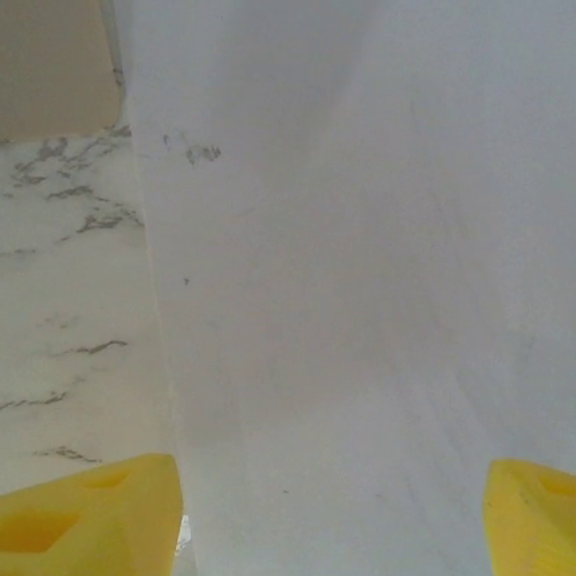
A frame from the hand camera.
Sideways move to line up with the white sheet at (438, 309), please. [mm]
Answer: Maybe 26 millimetres to the right.
